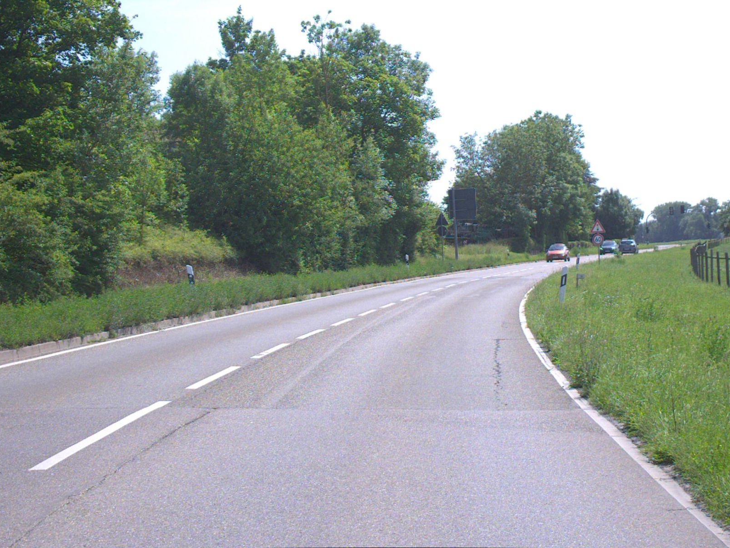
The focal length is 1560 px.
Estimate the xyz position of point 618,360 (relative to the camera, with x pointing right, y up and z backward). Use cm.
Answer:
(260, -88, -1599)

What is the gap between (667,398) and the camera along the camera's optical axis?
41.4 ft

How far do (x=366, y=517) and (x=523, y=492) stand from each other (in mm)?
1379

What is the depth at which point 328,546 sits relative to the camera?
25.3 ft

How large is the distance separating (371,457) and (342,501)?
5.72 ft

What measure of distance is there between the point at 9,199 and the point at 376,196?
4524 centimetres

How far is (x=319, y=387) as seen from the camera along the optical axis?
16.5m

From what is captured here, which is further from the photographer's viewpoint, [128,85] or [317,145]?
[317,145]

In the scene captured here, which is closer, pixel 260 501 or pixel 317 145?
pixel 260 501

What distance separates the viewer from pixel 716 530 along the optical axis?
27.1 feet

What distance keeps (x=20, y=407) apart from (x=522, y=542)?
746 cm

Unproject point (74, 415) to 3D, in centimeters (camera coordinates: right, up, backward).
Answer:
(-253, -123, -1367)

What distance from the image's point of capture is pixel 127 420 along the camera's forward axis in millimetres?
13199

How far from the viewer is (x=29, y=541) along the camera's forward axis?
7854 mm

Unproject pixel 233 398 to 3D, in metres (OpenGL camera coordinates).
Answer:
(-1.27, -1.20, -15.19)

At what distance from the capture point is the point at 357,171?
70.5 metres

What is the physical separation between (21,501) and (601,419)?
593cm

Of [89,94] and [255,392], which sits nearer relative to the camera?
[255,392]

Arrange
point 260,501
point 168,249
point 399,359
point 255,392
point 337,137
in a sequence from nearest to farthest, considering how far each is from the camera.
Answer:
point 260,501 < point 255,392 < point 399,359 < point 168,249 < point 337,137

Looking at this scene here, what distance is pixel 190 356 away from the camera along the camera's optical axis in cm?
2057

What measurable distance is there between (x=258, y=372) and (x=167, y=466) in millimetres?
7590

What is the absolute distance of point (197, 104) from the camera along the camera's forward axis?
2475 inches

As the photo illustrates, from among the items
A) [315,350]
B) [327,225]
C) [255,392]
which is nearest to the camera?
[255,392]
